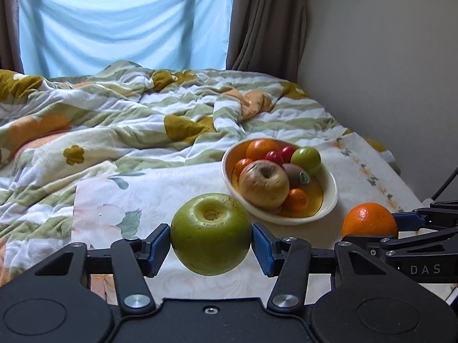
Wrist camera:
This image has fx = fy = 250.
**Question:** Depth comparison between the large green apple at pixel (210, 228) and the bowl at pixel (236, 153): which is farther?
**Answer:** The more distant is the bowl.

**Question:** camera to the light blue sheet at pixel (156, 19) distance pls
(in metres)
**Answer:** Roughly 1.262 metres from the viewpoint.

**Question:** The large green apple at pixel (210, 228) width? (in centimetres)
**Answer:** roughly 4.5 centimetres

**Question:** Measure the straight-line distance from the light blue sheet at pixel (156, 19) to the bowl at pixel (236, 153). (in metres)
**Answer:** The distance is about 1.253 metres.

